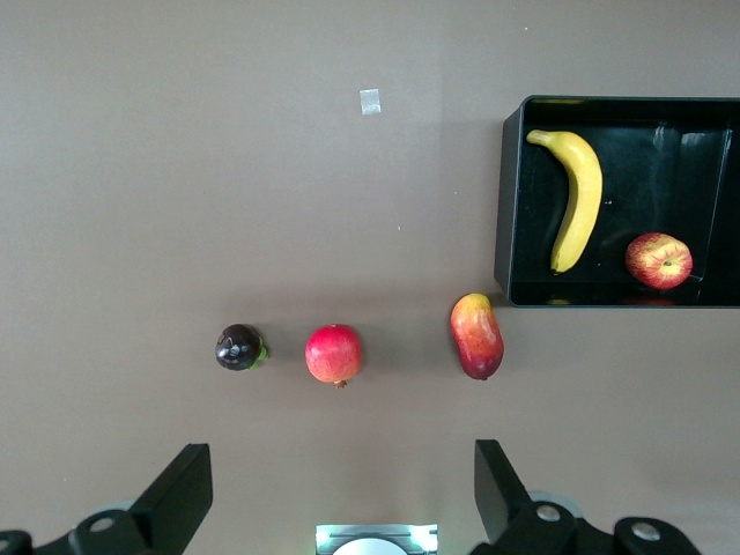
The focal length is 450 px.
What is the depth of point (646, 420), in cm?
68.0
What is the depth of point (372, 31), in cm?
56.0
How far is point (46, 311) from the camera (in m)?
0.635
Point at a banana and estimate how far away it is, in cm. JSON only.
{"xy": [574, 153], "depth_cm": 55.8}
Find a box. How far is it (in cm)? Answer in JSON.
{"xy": [666, 150], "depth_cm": 59.5}
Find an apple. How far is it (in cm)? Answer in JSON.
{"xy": [659, 259], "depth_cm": 56.0}
